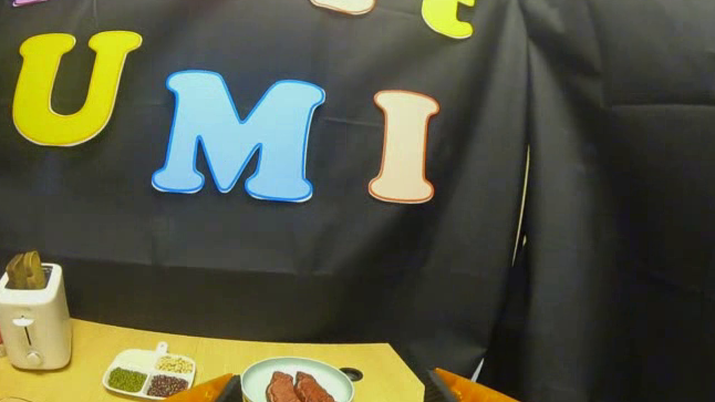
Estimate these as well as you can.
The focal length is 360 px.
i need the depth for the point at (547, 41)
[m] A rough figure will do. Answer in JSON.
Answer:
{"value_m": 0.87}
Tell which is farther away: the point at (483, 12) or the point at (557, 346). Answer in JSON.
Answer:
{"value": "point at (483, 12)"}
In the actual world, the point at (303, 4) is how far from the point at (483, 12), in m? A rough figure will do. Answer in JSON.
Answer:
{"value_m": 0.55}
